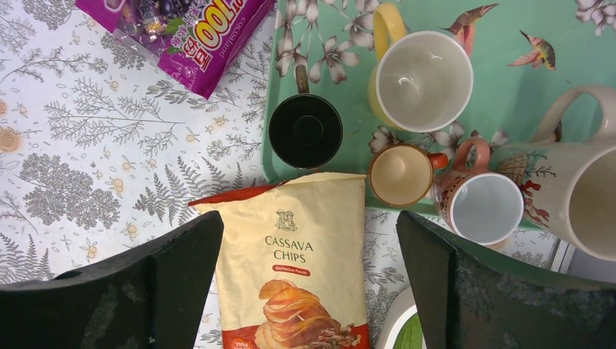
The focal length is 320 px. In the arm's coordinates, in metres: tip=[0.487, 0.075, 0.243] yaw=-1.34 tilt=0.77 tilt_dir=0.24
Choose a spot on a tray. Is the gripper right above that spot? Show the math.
Tray: at (516, 91)
Where the gripper would land: (314, 177)
Error right in the picture ≈ 0.231 m
Error up in the picture ≈ 0.094 m
Picture right, in the arm's axes = (cos(yaw), sin(yaw)) = (cos(-1.34), sin(-1.34)) = (0.229, -0.973)
Picture up, in the arm's axes = (-sin(yaw), cos(yaw)) = (0.973, 0.229)
Move = error right × picture right + error up × picture up = 0.231 × (0.229, -0.973) + 0.094 × (0.973, 0.229) = (0.144, -0.203) m
New position = tip + move = (0.487, 0.075) + (0.144, -0.203) = (0.631, -0.128) m
Distance to move = √(0.144² + (-0.203)²) = 0.249 m
Lined up (within 0.02 m)? 0.249 ≥ 0.02, so no
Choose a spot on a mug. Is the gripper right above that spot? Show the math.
Mug: at (478, 195)
Where the gripper would land: (314, 177)
Error right in the picture ≈ 0.169 m
Error up in the picture ≈ -0.019 m
Picture right, in the arm's axes = (cos(yaw), sin(yaw)) = (cos(-1.34), sin(-1.34)) = (0.229, -0.973)
Picture up, in the arm's axes = (-sin(yaw), cos(yaw)) = (0.973, 0.229)
Move = error right × picture right + error up × picture up = 0.169 × (0.229, -0.973) + (-0.019) × (0.973, 0.229) = (0.020, -0.169) m
New position = tip + move = (0.487, 0.075) + (0.020, -0.169) = (0.507, -0.094) m
Distance to move = √(0.020² + (-0.169)²) = 0.170 m
Lined up (within 0.02 m)? 0.170 ≥ 0.02, so no
